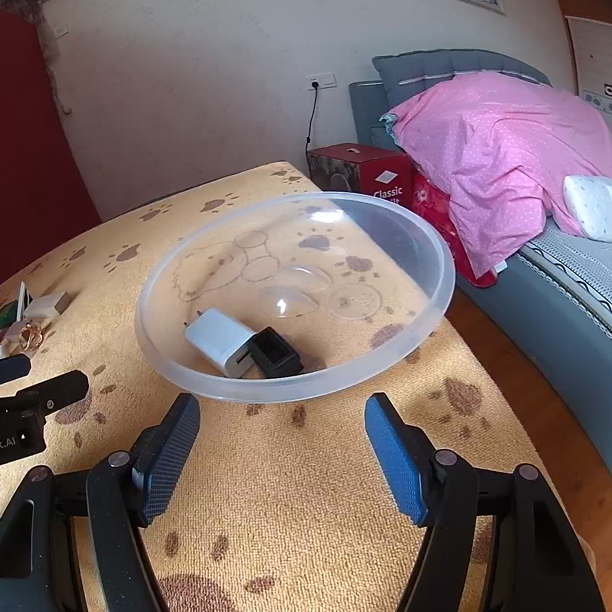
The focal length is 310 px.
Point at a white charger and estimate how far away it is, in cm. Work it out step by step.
Pixel: (217, 336)
Opposite edges: (207, 358), (241, 323)
Span in pixels = √((241 − 207)² + (358 − 323)²) = 49 px
Physical span ≈ 2.9 cm
Distance from the camera = focal length × physical span ÷ span in pixels = 310 × 2.9 ÷ 49 = 18.3 cm
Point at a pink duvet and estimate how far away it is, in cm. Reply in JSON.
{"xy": [500, 142], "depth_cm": 66.7}
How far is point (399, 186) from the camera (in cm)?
119.0
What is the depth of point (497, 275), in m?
0.886
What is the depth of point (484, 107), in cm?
73.4
